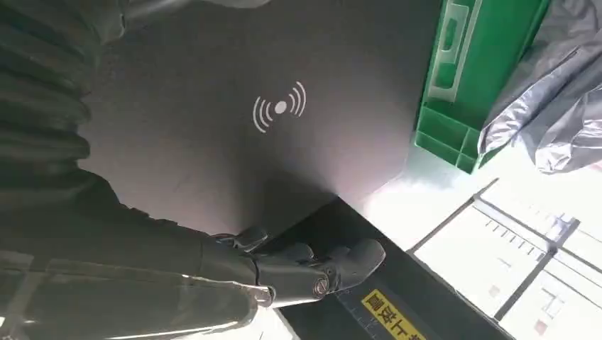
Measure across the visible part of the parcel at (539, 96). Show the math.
Actual span ≈ 13.6 cm
Edge pixels: (539, 27), (539, 171)
Apparent span = 171 − 27 = 144 px
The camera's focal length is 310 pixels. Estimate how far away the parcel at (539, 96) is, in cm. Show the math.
Distance = focal length × actual span ÷ apparent span = 310 × 13.6 ÷ 144 = 29.3 cm
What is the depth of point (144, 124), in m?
0.183
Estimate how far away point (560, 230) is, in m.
1.577
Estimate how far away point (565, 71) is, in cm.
26.8
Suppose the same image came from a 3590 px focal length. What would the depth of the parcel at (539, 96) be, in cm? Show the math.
Distance = focal length × actual span ÷ apparent span = 3590 × 13.6 ÷ 144 = 339.1 cm
